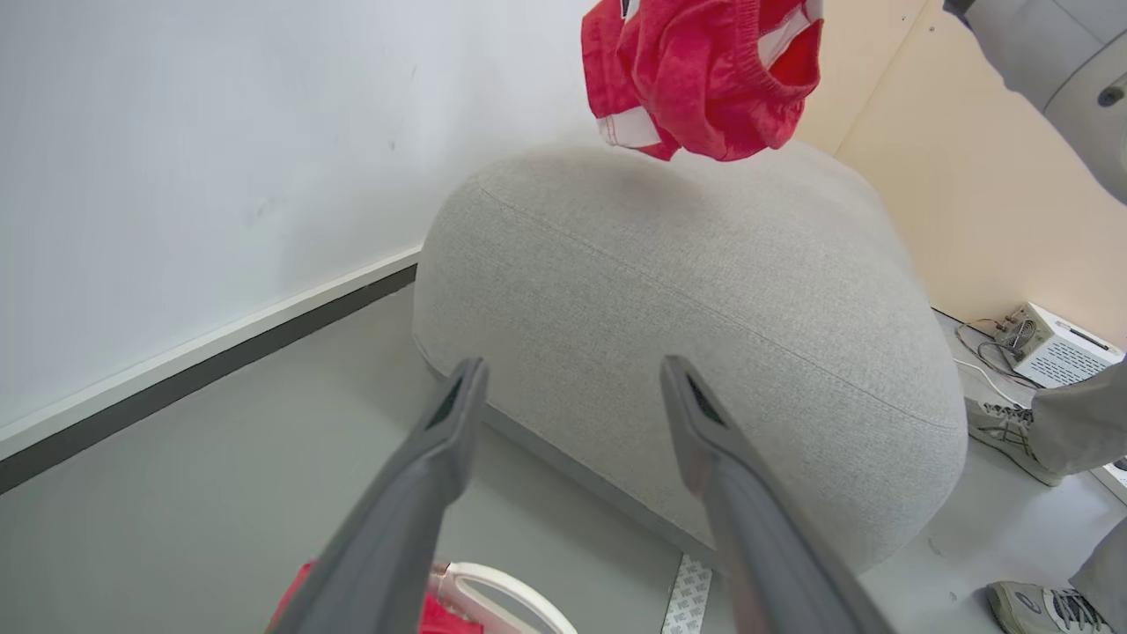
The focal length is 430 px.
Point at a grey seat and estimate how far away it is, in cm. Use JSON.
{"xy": [686, 291], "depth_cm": 36.8}
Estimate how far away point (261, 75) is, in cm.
40.8
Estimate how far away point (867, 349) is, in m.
0.353
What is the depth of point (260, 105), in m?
0.421
